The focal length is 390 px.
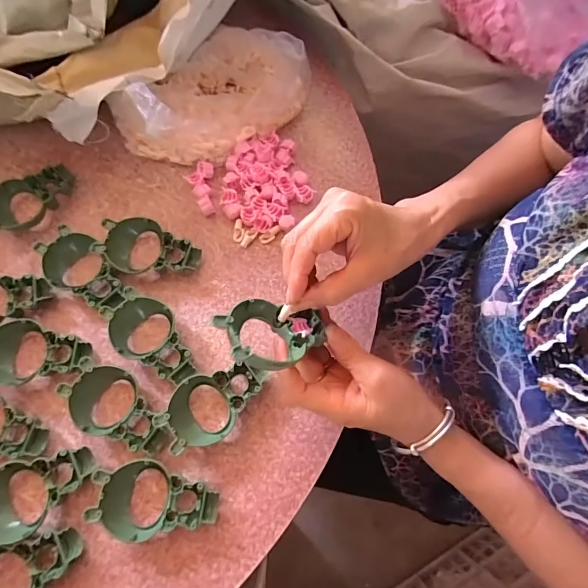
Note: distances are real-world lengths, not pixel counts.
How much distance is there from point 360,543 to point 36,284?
99.7cm

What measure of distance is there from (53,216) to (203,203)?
171 millimetres

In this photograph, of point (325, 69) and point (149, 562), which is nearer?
point (149, 562)

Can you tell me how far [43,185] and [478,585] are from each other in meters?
1.06

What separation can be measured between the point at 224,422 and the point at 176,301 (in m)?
0.13

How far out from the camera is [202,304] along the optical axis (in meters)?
0.40

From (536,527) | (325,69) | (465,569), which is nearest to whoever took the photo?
(536,527)

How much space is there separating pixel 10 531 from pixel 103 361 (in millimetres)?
151

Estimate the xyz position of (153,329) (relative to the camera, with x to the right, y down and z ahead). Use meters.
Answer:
(-0.141, 0.035, 0.390)

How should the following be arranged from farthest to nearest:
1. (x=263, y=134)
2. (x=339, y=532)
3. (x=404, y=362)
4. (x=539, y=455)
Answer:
(x=339, y=532), (x=263, y=134), (x=404, y=362), (x=539, y=455)

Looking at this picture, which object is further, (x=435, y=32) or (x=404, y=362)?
(x=435, y=32)

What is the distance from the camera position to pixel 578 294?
210mm

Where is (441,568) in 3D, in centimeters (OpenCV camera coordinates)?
(35.9, 66.9, 94.9)

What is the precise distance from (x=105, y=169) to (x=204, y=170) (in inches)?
4.77

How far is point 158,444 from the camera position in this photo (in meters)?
0.34

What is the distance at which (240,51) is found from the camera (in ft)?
1.55

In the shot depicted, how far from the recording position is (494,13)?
1.388 feet

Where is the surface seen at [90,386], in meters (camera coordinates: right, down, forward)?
(-0.186, 0.085, 0.355)

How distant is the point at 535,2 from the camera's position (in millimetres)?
416

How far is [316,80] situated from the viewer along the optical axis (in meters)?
0.50

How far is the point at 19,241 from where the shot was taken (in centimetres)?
42.4

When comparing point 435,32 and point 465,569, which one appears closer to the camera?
point 435,32

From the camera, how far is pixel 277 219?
0.42 m
